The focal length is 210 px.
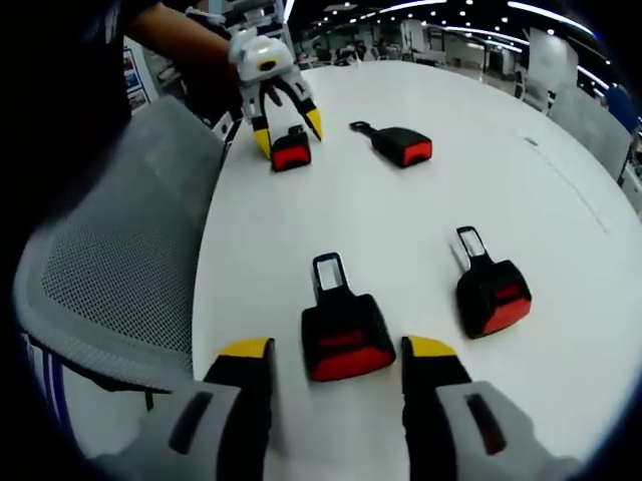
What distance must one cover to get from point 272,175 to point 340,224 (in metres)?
0.13

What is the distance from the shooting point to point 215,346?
0.13 m

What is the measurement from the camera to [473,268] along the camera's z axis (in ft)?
0.39

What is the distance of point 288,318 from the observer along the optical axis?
14.1 centimetres

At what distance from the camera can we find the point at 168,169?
21.8 cm

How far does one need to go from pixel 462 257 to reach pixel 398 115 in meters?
0.31

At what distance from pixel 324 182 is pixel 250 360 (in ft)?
0.62

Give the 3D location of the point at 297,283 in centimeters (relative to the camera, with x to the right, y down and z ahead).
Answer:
(-2.3, 2.8, 15.7)

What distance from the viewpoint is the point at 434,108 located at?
0.34m

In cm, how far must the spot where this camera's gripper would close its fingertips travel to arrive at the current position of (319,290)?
3.6

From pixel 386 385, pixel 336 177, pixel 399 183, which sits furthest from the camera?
pixel 336 177

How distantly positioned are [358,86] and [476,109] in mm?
356

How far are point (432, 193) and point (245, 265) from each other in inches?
7.57

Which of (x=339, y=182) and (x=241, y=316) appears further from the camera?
(x=339, y=182)

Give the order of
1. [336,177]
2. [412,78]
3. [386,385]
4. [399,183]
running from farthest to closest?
1. [412,78]
2. [336,177]
3. [399,183]
4. [386,385]

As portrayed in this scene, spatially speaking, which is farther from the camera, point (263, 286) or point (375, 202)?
point (375, 202)

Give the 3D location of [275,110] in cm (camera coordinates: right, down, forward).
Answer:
(-14.0, -35.8, 46.6)

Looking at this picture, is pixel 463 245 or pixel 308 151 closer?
pixel 463 245

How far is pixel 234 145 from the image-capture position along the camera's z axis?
0.36 metres

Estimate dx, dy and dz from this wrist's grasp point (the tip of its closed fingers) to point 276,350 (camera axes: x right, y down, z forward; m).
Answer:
(-0.039, 0.009, 0.003)

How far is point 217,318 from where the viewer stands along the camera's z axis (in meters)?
0.15

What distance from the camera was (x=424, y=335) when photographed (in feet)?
0.39

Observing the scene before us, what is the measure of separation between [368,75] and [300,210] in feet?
2.69

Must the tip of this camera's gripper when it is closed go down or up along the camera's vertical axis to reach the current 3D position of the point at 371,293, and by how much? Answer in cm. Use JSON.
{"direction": "up", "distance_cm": 2.9}

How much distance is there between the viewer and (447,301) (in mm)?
129

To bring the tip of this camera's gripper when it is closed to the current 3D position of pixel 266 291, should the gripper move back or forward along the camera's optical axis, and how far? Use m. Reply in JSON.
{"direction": "forward", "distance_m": 0.032}

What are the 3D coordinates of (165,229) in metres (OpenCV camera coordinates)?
(-0.189, -0.018, 0.191)
